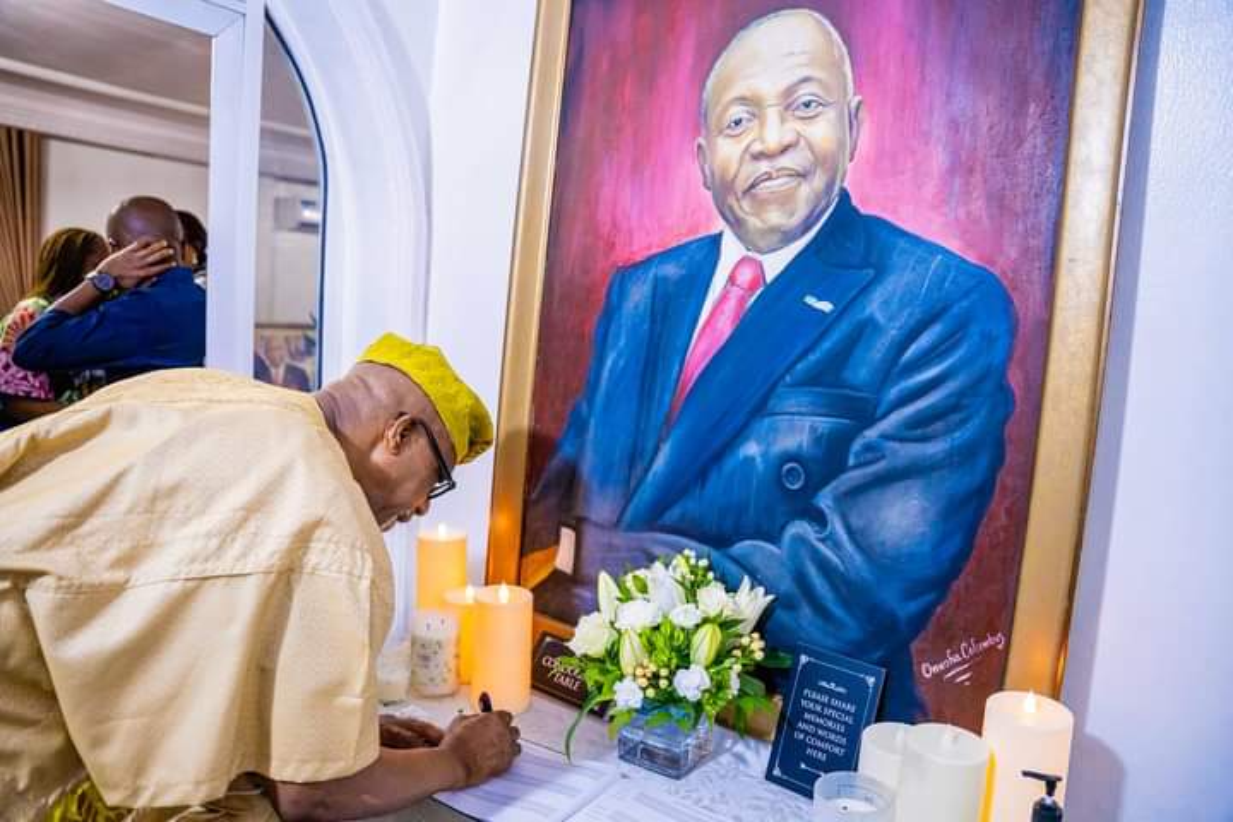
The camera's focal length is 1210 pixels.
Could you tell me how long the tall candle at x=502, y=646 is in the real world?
I make the tall candle at x=502, y=646 about 0.21m.
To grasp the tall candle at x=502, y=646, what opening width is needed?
Close to 0.09m.
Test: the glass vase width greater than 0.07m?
yes
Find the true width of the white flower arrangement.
Best guess: 0.33m.
